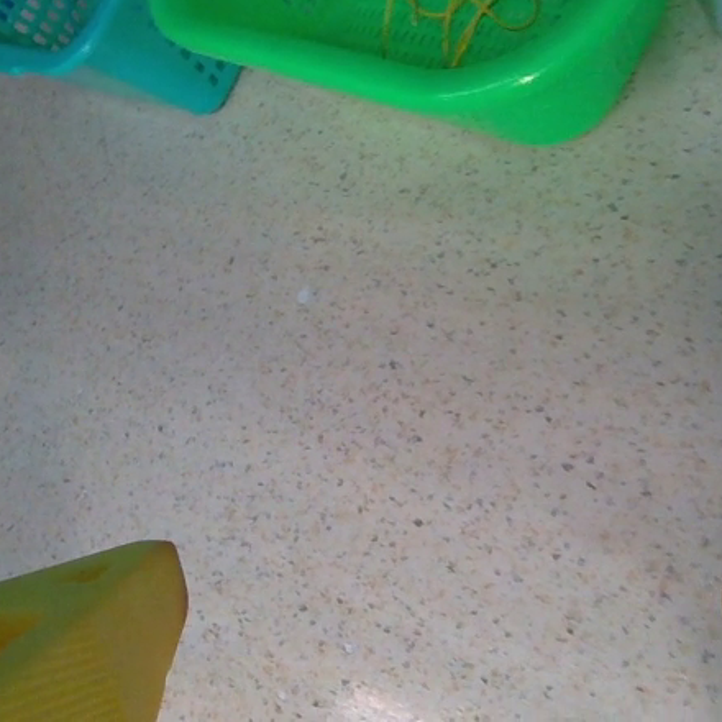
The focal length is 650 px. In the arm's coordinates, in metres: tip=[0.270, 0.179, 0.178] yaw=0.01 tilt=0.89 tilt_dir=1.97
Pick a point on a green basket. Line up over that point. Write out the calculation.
Green basket: pixel (286, 4)
Where the gripper would land: (650, 566)
Gap right in the picture ≈ -0.161 m
Gap up in the picture ≈ 0.306 m
Picture right, in the arm's axes = (cos(yaw), sin(yaw)) = (cos(0.01), sin(0.01)) = (1.000, 0.010)
Picture up, in the arm's axes = (-sin(yaw), cos(yaw)) = (-0.010, 1.000)
Move = gap right × picture right + gap up × picture up = -0.161 × (1.000, 0.010) + 0.306 × (-0.010, 1.000) = (-0.164, 0.304) m
Target = tip + move = (0.270, 0.179) + (-0.164, 0.304) = (0.106, 0.483) m
Distance to move = √((-0.164)² + 0.304²) = 0.345 m
Lined up before the move (within 0.02 m)? 0.345 ≥ 0.02, so no
